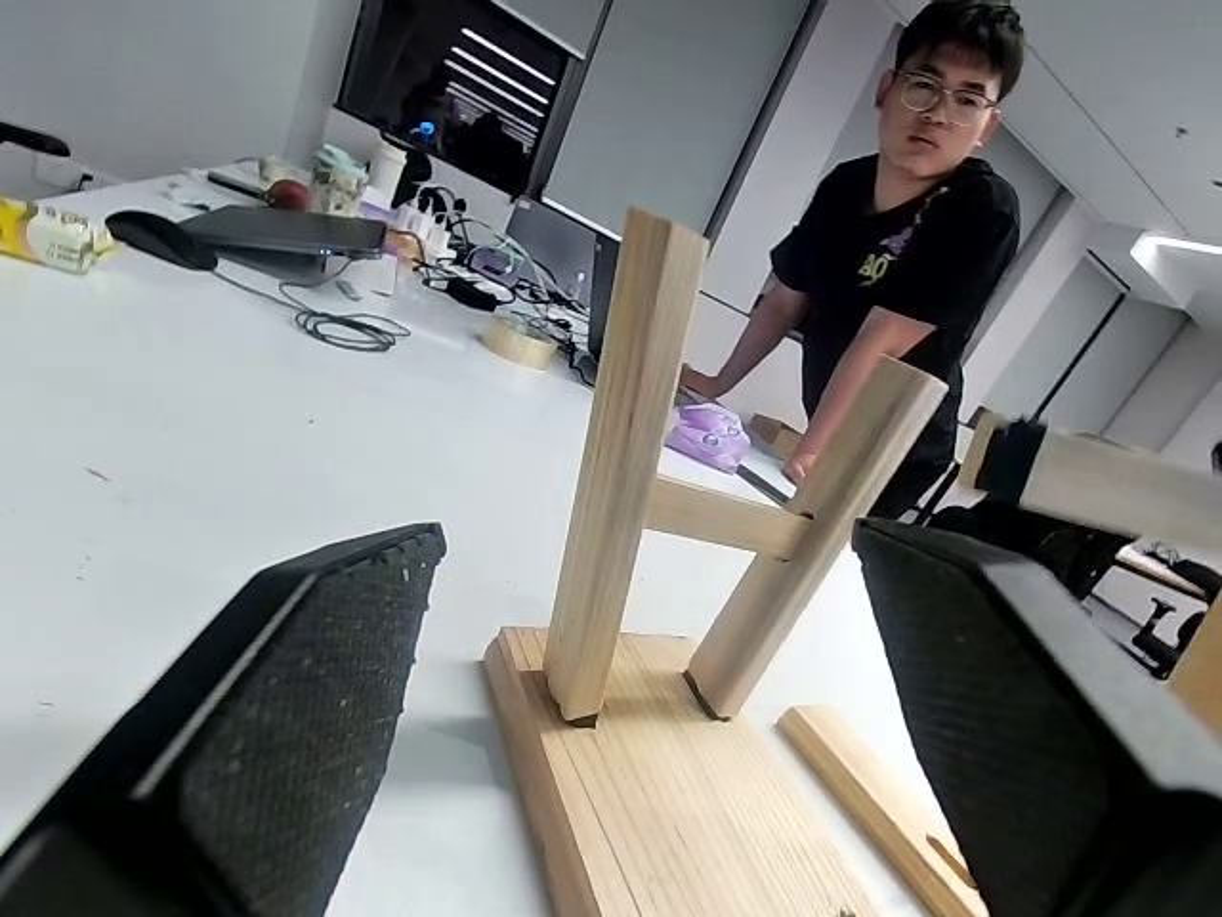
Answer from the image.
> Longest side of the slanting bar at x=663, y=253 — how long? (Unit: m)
around 0.208 m
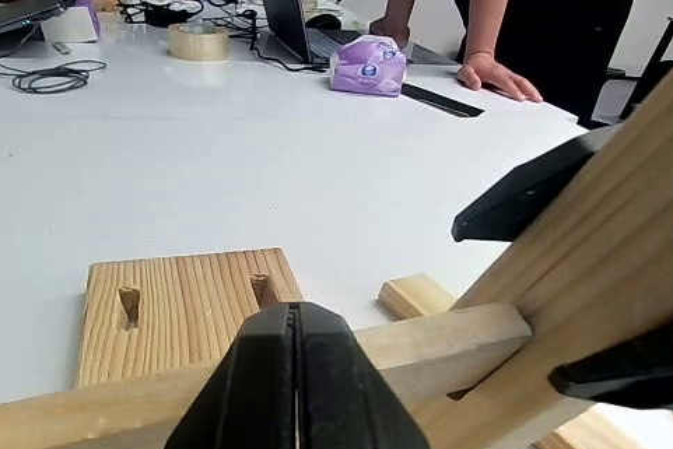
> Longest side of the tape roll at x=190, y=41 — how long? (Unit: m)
around 0.095 m
